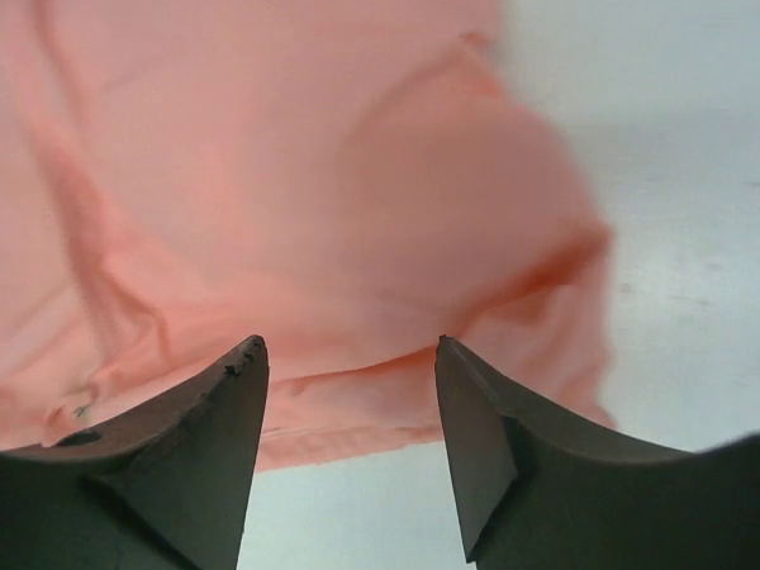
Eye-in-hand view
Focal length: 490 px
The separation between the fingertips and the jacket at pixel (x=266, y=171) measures 126 millimeters.
